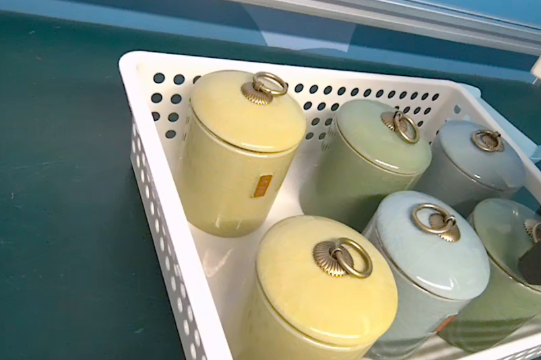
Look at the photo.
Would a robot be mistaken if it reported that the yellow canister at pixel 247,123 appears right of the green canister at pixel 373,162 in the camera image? yes
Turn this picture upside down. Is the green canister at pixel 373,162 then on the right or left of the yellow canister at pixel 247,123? left
